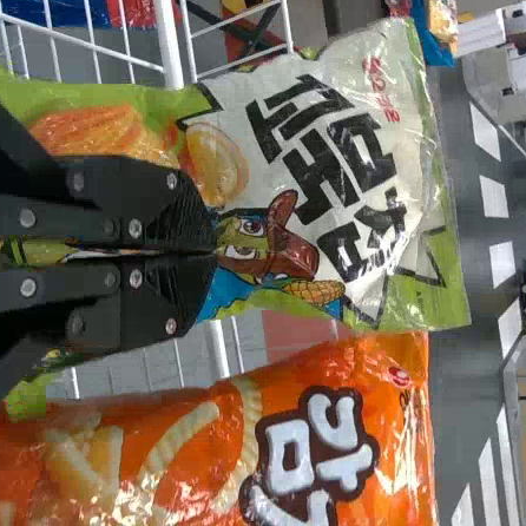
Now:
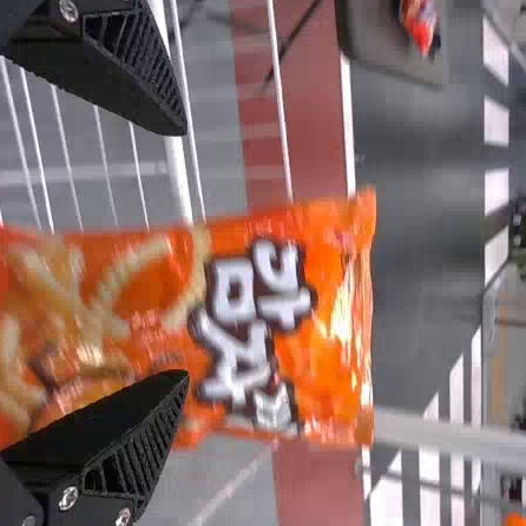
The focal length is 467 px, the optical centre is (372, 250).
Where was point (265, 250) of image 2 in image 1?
[320, 404]
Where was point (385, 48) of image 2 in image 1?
hidden
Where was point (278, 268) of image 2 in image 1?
[336, 423]
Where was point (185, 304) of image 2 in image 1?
[237, 481]
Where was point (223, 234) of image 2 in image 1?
[273, 391]
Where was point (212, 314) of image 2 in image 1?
[267, 487]
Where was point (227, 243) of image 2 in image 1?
[278, 402]
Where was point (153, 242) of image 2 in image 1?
[199, 411]
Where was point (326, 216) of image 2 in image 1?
[378, 354]
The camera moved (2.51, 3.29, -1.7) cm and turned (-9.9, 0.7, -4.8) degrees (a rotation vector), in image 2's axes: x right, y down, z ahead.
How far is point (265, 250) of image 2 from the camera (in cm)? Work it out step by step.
Same point in image 1: (320, 404)
Lens distortion: small
Without the rotation = (320, 404) rotated by (9.9, -0.7, 4.8) degrees = (307, 314)
Disparity in y = 314 - 250 = 64 px
Pixels from centre = 314 - 250 = 64 px
Depth = (focal length · move down - pixels from centre · move ahead) / disparity = (467 · 3.29 - 64 · (-1.7)) / 64 = (1536.43 - (-108.8)) / 64 = 1645.23 / 64 = 25.7 cm
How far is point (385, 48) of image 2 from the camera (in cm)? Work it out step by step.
Same point in image 1: hidden, so can't triangulate
Estimated depth ≈ 111.0 cm
